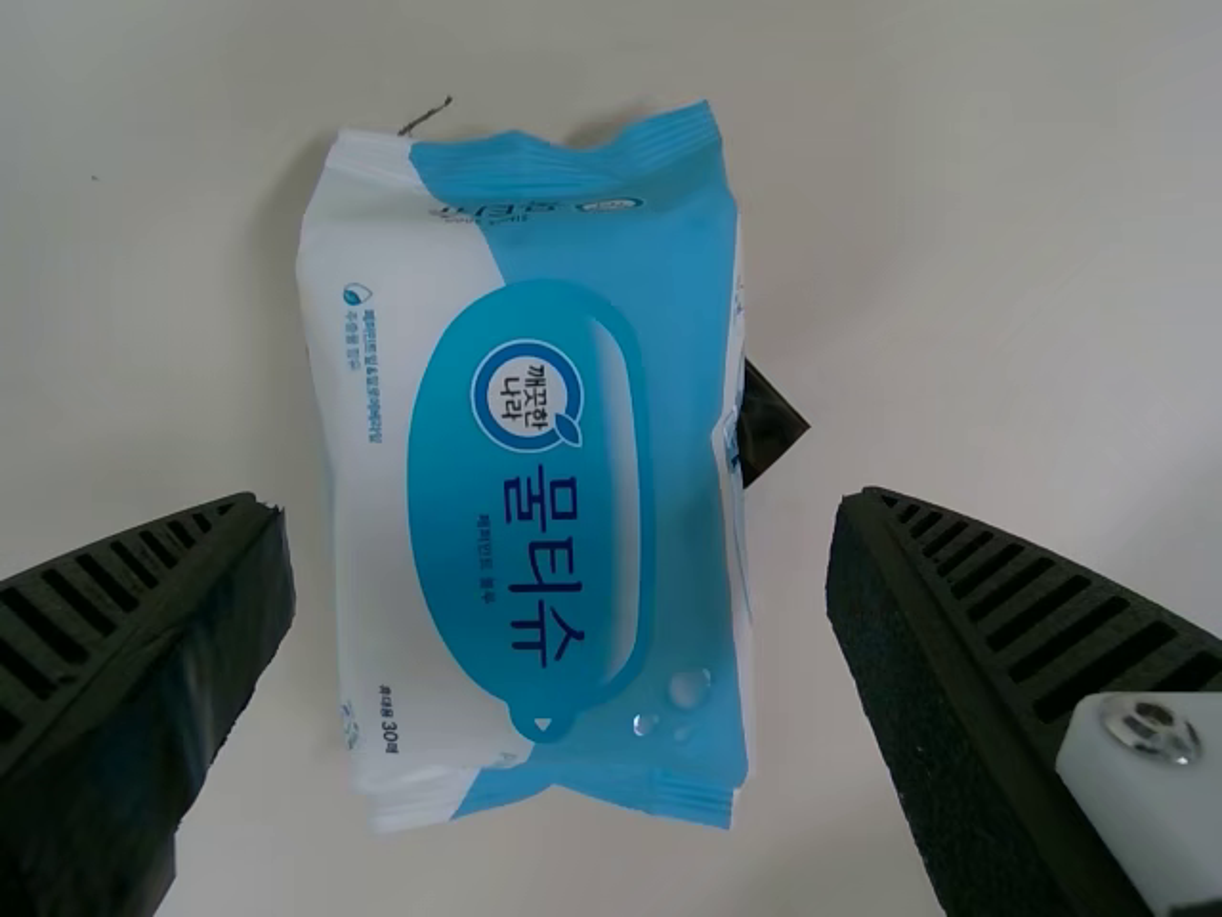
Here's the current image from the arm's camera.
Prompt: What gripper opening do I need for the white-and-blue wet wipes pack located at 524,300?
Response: 0.074 m

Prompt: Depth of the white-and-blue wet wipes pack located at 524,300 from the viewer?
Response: 0.126 m

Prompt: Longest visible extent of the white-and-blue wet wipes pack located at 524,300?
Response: 0.130 m

